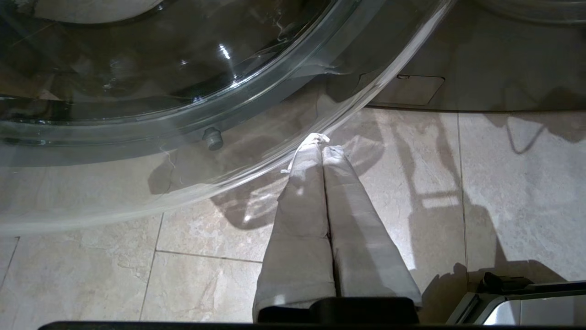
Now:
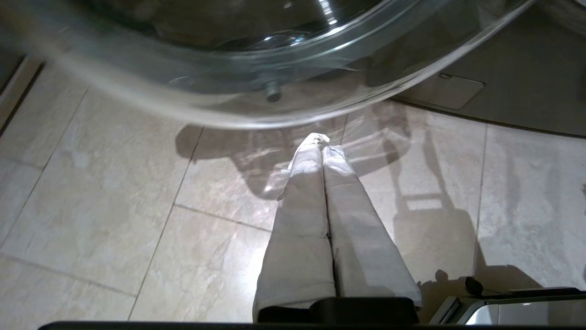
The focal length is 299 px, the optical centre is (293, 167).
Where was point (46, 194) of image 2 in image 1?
[26, 262]
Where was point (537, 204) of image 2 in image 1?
[520, 187]
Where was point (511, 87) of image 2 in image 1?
[471, 77]
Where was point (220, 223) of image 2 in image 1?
[205, 262]
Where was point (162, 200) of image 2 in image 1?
[143, 249]
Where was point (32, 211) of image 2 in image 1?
[13, 282]
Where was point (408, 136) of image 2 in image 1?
[381, 140]
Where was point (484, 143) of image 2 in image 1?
[457, 134]
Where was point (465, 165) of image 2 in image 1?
[442, 159]
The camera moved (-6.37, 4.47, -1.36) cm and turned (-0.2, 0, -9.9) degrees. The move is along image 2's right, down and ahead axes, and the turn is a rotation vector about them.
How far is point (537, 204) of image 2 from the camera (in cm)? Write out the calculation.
Same point in image 1: (520, 187)
Lens distortion: small
Corrected for the turn = (520, 187) rotated by (0.2, 0, 9.9) degrees = (513, 225)
Parallax in x = 513 − 537 = -24 px
Pixels from centre = 513 − 293 = 220 px
Depth = (focal length × move right − pixels from centre × move ahead) / parallax = (299 × (-6.37) − 220 × (-1.36)) / (-24) = (-1904.63 − (-299.2)) / (-24) = -1605.43 / (-24) = 66.9 cm
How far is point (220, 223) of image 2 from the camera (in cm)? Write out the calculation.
Same point in image 1: (205, 262)
Lens distortion: small
Corrected for the turn = (205, 262) rotated by (0.2, 0, 9.9) degrees = (190, 244)
Parallax in x = 190 − 220 = -30 px
Pixels from centre = 190 − 293 = -103 px
Depth = (focal length × move right − pixels from centre × move ahead) / parallax = (299 × (-6.37) − (-103) × (-1.36)) / (-30) = (-1904.63 − 140.08) / (-30) = -2044.71 / (-30) = 68.2 cm
